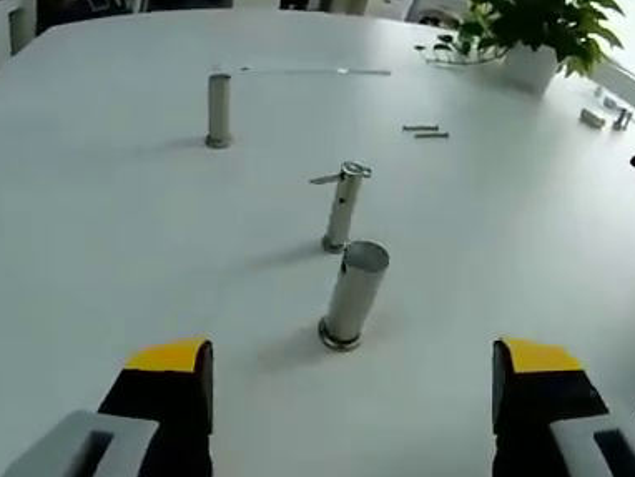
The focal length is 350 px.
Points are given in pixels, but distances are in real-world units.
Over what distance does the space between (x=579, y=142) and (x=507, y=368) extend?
0.620 m

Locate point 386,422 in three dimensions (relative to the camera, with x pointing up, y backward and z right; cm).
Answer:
(-9.3, -15.7, 3.2)

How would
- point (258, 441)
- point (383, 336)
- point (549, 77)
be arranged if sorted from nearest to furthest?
point (258, 441) < point (383, 336) < point (549, 77)

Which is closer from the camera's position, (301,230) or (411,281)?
(411,281)

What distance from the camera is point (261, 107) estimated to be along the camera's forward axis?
380mm

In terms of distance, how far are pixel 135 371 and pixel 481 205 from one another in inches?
11.91

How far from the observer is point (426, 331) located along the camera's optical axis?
19.8cm

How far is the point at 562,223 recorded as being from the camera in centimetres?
29.8

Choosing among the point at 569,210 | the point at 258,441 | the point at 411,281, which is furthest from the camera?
the point at 569,210

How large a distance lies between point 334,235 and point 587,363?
0.205 metres

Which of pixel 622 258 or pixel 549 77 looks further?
pixel 549 77

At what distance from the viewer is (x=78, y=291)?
0.178 m

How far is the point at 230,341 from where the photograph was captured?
0.586 feet

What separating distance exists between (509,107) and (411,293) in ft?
1.688

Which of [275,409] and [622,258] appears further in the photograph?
[622,258]

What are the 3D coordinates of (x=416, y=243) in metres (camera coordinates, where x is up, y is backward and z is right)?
(-0.005, -0.253, 0.073)

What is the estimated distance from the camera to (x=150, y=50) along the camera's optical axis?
0.497m

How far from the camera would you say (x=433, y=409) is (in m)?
0.163

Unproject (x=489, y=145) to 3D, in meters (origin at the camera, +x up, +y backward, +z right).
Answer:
(0.115, -0.401, 0.220)

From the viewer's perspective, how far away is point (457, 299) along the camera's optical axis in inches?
8.58

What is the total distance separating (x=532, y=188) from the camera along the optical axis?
0.339 meters

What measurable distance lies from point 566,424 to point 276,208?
0.229 m

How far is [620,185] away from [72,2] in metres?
4.535
